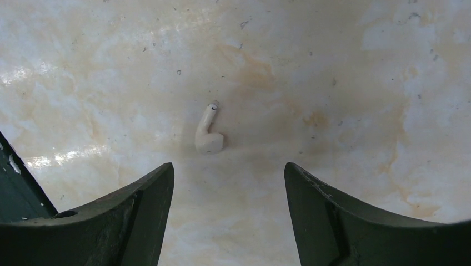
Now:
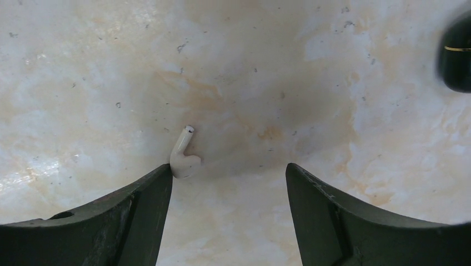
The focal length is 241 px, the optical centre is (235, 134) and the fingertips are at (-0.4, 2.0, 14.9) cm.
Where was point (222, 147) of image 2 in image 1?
[266, 127]
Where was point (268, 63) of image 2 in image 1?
[324, 48]
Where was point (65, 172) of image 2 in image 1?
[122, 129]
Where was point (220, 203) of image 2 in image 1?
[255, 184]
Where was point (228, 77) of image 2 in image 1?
[283, 58]
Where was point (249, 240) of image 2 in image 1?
[277, 227]
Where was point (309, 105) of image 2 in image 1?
[359, 95]
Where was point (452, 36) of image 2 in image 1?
out of view
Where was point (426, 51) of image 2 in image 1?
out of view
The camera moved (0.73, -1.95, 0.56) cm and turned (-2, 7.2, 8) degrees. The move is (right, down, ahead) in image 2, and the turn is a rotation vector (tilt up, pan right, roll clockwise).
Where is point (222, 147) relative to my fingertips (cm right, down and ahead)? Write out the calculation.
Same point in image 1: (266, 127)
Lens distortion: small
Corrected for the turn = (266, 127) rotated by (2, -7.2, -8) degrees = (234, 117)
Shift in y = 117 − 147 = -30 px
Pixels from centre = 117 − 134 = -17 px
Depth = (focal length × move down − pixels from centre × move ahead) / shift = (241 × (-1.95) − (-17) × 0.56) / (-30) = (-469.95 − (-9.52)) / (-30) = -460.43 / (-30) = 15.3 cm
Right of the camera = (x − centre x) × depth / focal length = (222 − 235) × 15.3 / 241 = -0.8 cm
Down from the camera = (y − centre y) × depth / focal length = (147 − 134) × 15.3 / 241 = 0.8 cm
From the fingertips = (right, down, depth) − fingertips = (-0.8, 0.8, 15.3) − (-0.4, 2.0, 14.9) = (-0.4, -1.2, 0.4) cm
Between the fingers? maybe
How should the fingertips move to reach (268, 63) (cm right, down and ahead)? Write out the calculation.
Same point in image 1: (324, 48)
Lens distortion: small
Corrected for the turn = (324, 48) rotated by (2, -7.2, -8) degrees = (279, 32)
Shift in y = 32 − 63 = -31 px
Pixels from centre = 32 − 134 = -102 px
Depth = (focal length × move down − pixels from centre × move ahead) / shift = (241 × (-1.95) − (-102) × 0.56) / (-31) = (-469.95 − (-57.12)) / (-31) = -412.83 / (-31) = 13.3 cm
Right of the camera = (x − centre x) × depth / focal length = (268 − 235) × 13.3 / 241 = 1.8 cm
Down from the camera = (y − centre y) × depth / focal length = (63 − 134) × 13.3 / 241 = -3.9 cm
From the fingertips = (right, down, depth) − fingertips = (1.8, -3.9, 13.3) − (-0.4, 2.0, 14.9) = (2.2, -5.9, -1.6) cm
Between the fingers? no
